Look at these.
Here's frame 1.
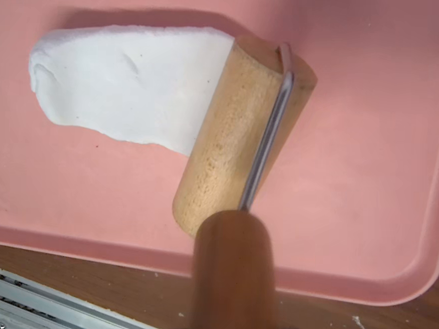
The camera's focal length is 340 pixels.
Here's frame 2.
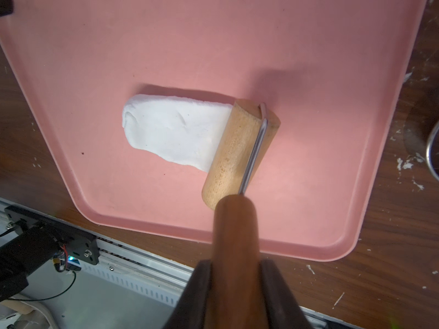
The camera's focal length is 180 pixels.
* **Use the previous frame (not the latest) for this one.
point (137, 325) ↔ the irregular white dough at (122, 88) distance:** 20.2 cm
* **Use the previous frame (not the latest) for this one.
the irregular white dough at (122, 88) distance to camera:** 20.2 cm
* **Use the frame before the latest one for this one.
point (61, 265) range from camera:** 29.6 cm
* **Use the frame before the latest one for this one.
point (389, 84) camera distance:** 17.7 cm
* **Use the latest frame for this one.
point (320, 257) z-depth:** 20.3 cm
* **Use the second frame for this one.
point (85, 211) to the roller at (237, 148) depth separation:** 13.8 cm
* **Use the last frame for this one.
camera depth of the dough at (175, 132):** 17.4 cm
